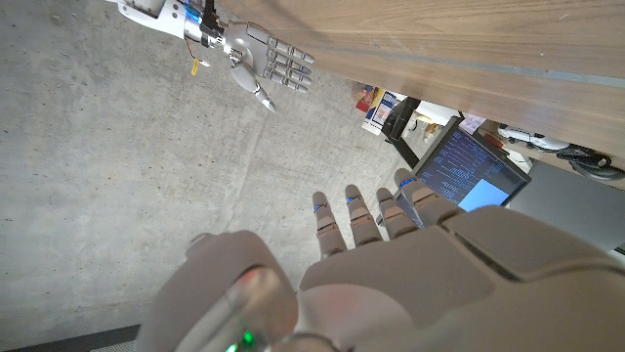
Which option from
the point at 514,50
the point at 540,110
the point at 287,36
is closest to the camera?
the point at 514,50

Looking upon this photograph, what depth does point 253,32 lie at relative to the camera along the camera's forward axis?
460mm

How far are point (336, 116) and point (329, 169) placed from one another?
30.9cm

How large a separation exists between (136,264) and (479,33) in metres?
1.420

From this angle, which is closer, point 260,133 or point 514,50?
point 514,50

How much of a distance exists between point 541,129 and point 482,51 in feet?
0.868

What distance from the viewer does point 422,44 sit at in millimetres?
335

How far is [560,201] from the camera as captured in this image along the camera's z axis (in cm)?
115.7

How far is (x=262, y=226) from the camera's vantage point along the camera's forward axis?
4.361ft

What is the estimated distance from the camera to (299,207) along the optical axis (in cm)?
141.0

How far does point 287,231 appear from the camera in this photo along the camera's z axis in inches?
57.27

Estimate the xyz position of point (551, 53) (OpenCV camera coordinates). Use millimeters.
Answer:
(246, -127, 224)

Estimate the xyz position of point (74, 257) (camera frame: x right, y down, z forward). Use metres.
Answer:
(-1.003, 0.274, 0.909)

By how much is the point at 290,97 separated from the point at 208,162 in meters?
0.481

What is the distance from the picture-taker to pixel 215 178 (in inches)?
41.32

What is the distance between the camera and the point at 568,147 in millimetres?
595

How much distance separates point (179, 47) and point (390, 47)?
75.7cm

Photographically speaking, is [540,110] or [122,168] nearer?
[540,110]

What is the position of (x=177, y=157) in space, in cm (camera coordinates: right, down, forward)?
(-58.5, -11.3, 93.0)

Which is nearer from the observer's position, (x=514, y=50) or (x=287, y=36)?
(x=514, y=50)

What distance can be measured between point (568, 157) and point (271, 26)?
3.315 ft

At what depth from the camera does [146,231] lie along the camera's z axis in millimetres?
1007

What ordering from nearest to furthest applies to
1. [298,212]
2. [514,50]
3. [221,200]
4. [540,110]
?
[514,50]
[540,110]
[221,200]
[298,212]
